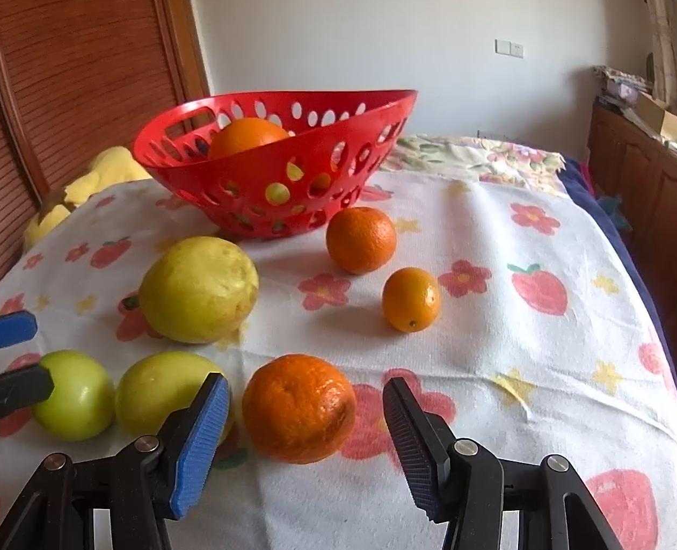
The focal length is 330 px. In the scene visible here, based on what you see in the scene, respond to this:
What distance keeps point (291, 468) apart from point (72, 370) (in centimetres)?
11.6

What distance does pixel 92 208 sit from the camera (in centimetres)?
37.4

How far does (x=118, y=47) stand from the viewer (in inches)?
27.78

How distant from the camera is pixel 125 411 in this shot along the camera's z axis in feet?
0.35

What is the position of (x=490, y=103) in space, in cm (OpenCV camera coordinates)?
(92.1, -101.6, 163.1)

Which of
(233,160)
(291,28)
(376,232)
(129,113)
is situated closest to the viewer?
(233,160)

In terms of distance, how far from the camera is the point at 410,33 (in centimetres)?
147.9

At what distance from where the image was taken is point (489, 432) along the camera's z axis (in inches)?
5.15

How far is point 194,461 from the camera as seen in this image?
2.79 inches

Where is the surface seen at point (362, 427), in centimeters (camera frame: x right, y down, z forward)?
(1.2, 6.9, 14.0)

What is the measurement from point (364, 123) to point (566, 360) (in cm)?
17.8

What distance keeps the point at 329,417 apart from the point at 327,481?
0.04m

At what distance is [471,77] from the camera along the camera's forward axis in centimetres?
156.0

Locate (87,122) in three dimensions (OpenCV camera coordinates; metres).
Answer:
(-0.718, -0.471, 0.690)

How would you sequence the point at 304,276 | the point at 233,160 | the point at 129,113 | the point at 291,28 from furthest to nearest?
1. the point at 291,28
2. the point at 129,113
3. the point at 304,276
4. the point at 233,160

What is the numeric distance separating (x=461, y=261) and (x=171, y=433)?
206 mm

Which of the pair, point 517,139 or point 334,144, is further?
point 517,139

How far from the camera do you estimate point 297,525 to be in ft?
0.34

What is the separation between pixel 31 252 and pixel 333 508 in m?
0.47

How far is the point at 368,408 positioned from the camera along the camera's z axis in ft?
0.48

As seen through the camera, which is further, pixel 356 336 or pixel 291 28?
pixel 291 28

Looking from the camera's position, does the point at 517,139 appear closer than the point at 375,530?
No

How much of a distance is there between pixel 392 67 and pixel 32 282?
1981mm
